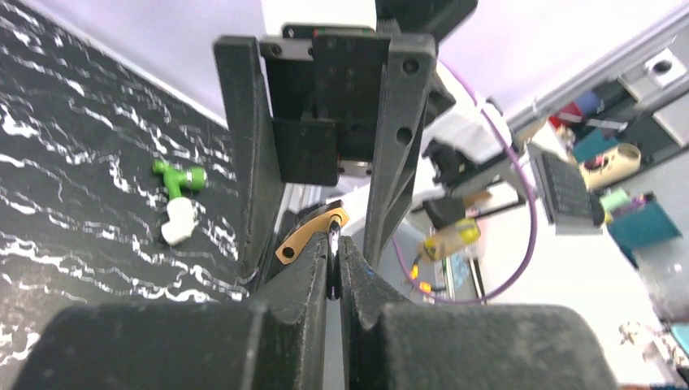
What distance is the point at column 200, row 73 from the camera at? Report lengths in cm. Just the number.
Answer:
74
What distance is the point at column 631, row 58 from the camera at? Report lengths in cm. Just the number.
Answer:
61
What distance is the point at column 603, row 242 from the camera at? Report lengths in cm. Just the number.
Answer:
217
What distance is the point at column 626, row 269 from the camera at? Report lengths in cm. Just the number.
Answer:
202
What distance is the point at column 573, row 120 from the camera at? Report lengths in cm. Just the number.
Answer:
296
